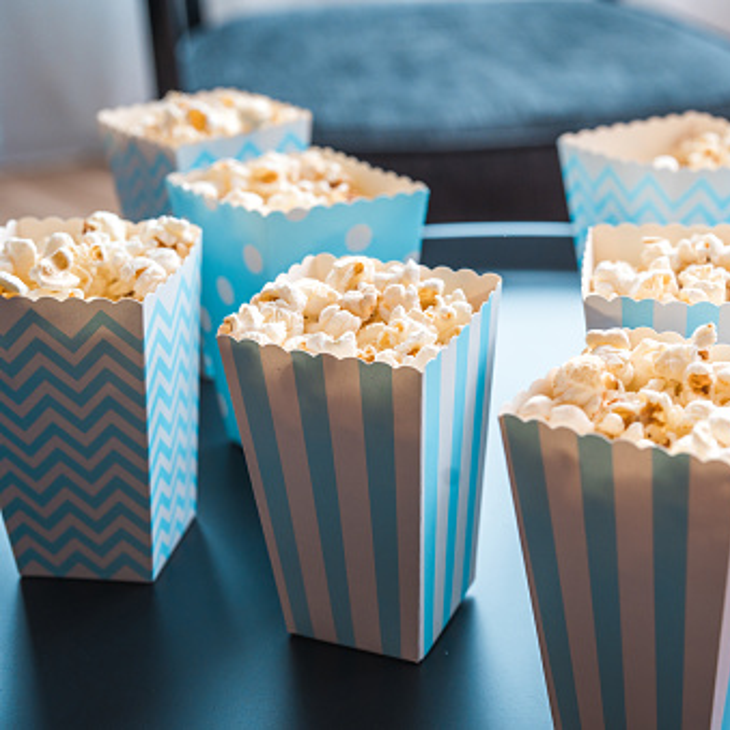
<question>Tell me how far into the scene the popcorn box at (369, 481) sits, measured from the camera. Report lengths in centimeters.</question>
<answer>54.1 cm.</answer>
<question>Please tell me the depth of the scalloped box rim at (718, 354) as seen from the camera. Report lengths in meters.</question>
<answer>0.537 m.</answer>
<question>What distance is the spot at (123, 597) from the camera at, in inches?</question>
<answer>23.5 in.</answer>
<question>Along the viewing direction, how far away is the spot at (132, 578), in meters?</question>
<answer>0.604 m.</answer>
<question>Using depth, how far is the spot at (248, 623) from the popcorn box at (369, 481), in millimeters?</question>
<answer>79 mm.</answer>
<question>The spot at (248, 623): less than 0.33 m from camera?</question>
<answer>No.</answer>
